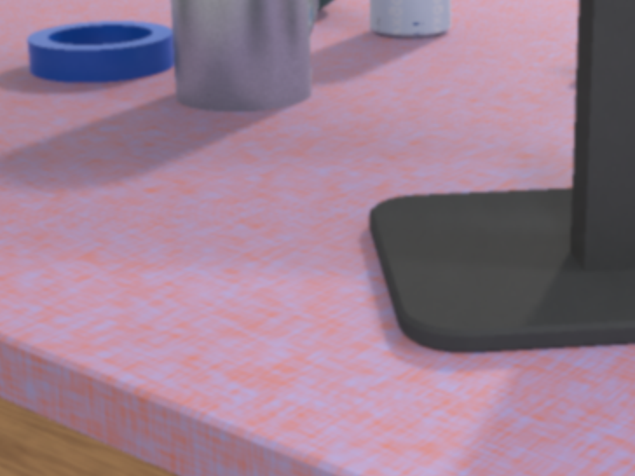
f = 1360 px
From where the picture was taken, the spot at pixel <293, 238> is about 64.9 cm away.
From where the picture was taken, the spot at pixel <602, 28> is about 53.5 cm away.
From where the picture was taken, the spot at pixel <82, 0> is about 127.4 cm away.
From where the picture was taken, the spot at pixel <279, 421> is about 47.5 cm away.
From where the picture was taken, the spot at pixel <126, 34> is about 103.5 cm away.
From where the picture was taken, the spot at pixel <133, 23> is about 103.8 cm away.
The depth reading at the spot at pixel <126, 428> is 51.1 cm.
